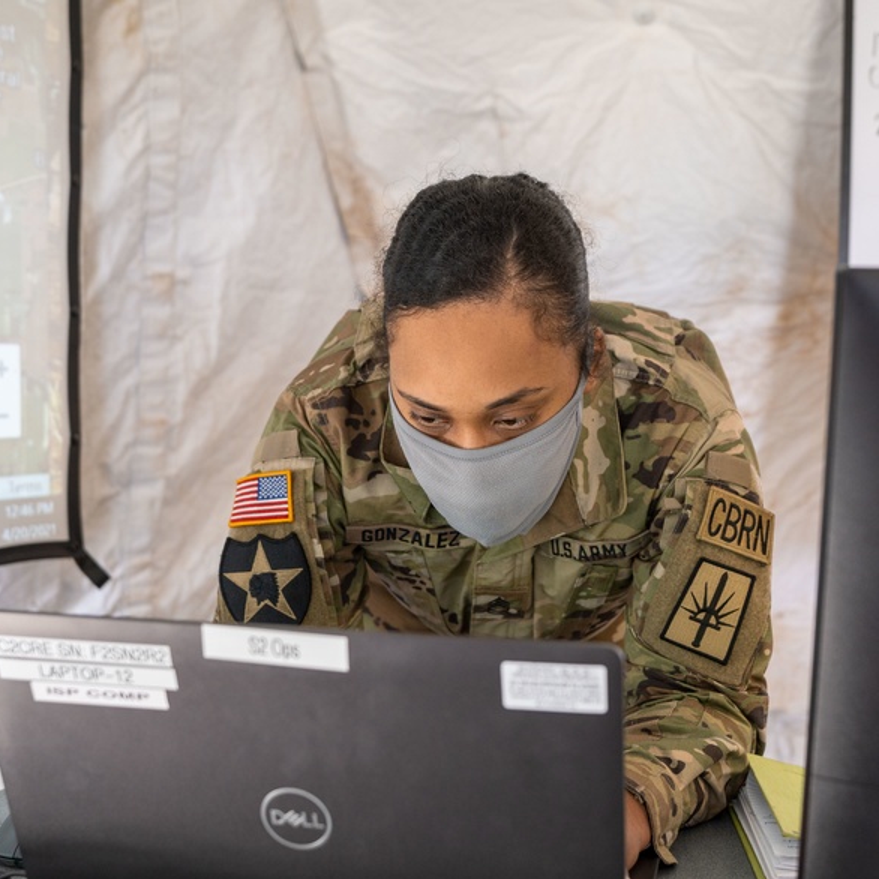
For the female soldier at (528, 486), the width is 0.44 m.
